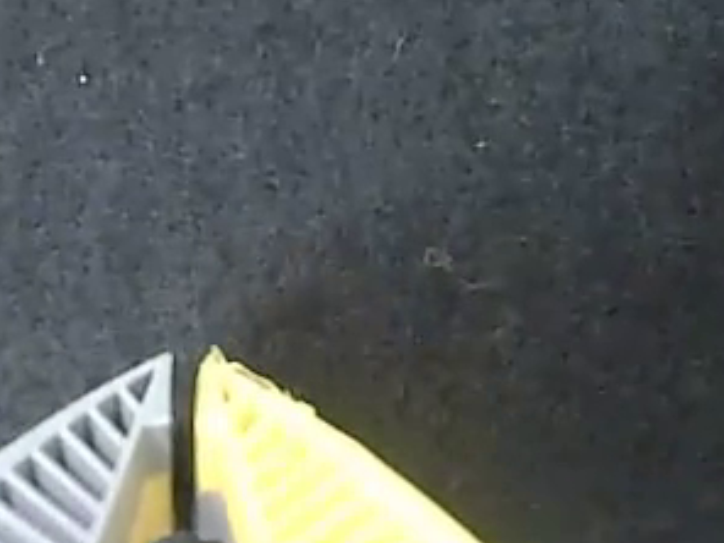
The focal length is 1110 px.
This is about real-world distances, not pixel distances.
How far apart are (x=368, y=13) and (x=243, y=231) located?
3.2 cm

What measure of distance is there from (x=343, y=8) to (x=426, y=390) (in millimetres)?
49

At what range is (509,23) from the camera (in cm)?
14.0

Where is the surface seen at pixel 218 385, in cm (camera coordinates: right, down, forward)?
(-1.6, 1.2, 12.1)

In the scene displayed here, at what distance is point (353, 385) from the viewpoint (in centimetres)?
13.9

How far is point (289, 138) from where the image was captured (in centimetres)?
14.0

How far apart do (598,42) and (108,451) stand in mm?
77

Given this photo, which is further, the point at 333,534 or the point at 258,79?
the point at 258,79

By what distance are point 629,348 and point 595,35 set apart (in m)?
0.04

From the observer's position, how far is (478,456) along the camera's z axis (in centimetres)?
13.9

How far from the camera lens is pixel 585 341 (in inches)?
5.46

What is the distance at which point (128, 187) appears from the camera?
0.462ft

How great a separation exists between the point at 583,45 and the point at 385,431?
2.10 inches

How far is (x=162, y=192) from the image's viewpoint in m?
0.14

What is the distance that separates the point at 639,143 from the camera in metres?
0.14

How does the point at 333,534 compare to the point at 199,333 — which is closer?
the point at 333,534

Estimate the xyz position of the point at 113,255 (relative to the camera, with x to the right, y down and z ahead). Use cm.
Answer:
(-3.2, -0.2, 14.1)

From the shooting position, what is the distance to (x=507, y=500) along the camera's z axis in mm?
139

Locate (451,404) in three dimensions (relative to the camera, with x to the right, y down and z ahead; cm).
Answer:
(1.1, 1.6, 13.9)

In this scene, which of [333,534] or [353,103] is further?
[353,103]
